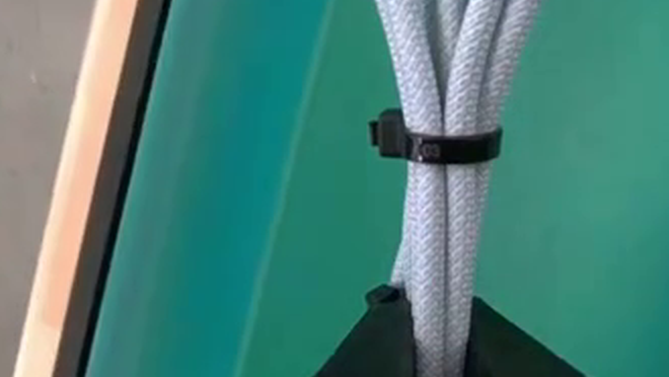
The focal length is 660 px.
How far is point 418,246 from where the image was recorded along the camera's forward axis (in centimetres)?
8.5

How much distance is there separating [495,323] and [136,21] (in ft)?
0.361

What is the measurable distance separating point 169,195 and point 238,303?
3.4 centimetres

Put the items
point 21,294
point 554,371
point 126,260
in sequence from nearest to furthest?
point 554,371, point 126,260, point 21,294

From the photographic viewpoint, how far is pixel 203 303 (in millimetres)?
168

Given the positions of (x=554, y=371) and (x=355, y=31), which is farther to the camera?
(x=355, y=31)

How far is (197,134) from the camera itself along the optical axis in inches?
6.30

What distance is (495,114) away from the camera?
84 mm

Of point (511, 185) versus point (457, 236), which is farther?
point (511, 185)

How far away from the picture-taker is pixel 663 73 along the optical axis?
0.499ft

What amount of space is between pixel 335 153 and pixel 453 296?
0.087 meters

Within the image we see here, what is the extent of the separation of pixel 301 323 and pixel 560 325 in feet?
0.215

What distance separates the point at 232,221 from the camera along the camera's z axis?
0.552 feet

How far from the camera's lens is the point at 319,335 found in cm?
17.0

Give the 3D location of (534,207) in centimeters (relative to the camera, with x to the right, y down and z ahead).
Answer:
(4.9, 0.5, 15.9)

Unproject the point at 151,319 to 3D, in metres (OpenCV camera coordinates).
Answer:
(-0.044, 0.032, 0.160)

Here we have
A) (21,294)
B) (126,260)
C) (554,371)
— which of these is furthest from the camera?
(21,294)

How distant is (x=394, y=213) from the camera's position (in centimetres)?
16.5

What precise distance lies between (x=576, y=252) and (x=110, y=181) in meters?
0.113

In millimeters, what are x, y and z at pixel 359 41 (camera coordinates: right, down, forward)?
(7, -37, 166)

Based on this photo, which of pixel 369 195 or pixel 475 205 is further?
pixel 369 195

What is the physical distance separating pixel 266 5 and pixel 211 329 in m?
0.083

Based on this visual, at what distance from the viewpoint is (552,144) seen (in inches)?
6.19
